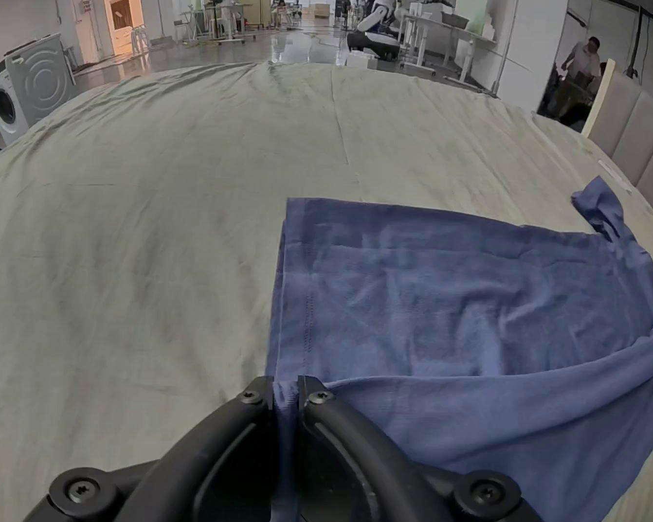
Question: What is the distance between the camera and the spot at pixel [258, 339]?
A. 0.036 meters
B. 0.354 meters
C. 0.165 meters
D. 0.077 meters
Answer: C. 0.165 meters

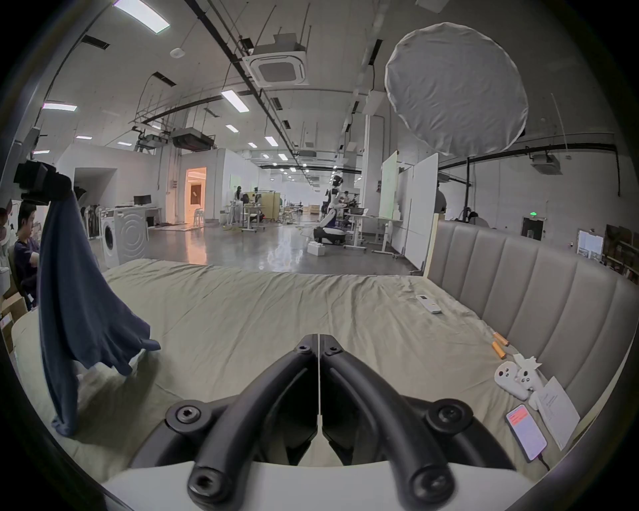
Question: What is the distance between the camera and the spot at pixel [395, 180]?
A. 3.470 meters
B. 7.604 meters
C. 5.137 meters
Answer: A. 3.470 meters

